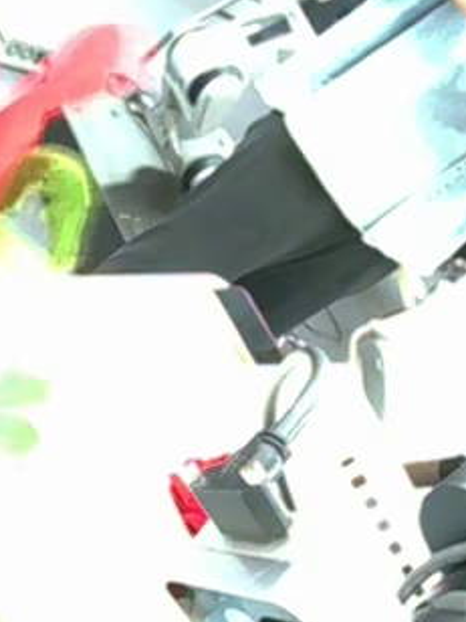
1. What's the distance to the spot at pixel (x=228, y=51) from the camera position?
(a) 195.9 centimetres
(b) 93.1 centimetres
a
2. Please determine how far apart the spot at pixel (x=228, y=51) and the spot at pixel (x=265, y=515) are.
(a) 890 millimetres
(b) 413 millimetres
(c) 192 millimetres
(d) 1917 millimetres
d
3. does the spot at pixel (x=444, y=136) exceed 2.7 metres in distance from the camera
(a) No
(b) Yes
a
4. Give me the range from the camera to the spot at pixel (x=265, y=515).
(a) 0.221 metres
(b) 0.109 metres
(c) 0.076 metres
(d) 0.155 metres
d
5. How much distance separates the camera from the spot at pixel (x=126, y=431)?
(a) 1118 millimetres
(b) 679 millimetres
b
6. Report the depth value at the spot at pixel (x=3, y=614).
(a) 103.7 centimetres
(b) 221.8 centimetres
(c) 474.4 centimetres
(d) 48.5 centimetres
d
